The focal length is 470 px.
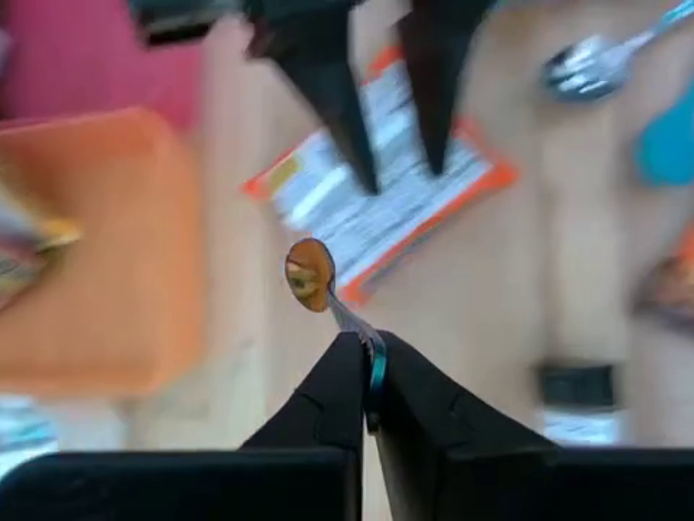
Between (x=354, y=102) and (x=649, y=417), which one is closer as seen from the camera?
(x=354, y=102)

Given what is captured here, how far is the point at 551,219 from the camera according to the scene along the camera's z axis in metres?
0.31

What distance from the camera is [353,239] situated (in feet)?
0.98

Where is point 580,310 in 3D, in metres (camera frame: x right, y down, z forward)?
(0.147, 0.032, 0.305)

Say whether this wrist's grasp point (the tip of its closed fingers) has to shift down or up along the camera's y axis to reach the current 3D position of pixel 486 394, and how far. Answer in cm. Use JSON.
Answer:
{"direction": "down", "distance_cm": 6.7}

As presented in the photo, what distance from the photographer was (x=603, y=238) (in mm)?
306

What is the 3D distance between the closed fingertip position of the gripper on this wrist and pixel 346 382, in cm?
3.2

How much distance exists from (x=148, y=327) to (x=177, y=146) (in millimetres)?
143

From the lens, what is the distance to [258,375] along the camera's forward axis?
1.116ft

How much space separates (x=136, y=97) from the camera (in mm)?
376

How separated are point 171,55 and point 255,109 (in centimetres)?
8.9

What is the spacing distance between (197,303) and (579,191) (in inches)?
10.94

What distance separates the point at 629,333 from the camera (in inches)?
11.79

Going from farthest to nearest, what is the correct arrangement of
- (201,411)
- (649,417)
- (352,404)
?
(201,411) → (649,417) → (352,404)

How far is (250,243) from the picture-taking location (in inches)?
13.74

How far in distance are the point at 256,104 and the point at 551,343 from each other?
269 mm

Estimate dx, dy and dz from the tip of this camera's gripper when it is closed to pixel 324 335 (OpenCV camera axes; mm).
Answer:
(-19, 33, 224)

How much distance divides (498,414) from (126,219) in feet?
1.21

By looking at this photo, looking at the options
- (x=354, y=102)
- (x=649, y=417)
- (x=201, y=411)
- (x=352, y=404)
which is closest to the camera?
(x=352, y=404)

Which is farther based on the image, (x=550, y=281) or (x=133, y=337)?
(x=133, y=337)

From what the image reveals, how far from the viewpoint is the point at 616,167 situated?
30.8cm

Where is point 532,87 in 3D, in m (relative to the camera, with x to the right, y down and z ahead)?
(0.124, -0.115, 0.321)

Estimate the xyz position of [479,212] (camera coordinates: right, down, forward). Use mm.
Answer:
(88, -32, 321)

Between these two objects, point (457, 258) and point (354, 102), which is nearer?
point (354, 102)

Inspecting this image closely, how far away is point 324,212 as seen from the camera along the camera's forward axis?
11.88 inches

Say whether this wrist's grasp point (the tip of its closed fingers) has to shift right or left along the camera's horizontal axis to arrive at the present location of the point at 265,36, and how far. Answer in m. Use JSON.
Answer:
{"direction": "left", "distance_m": 0.031}

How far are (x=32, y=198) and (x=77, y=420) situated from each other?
17.9 cm
